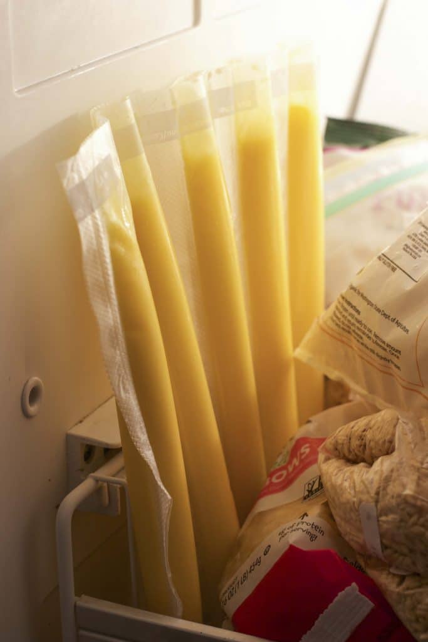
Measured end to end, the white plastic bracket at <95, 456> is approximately 0.06 meters.
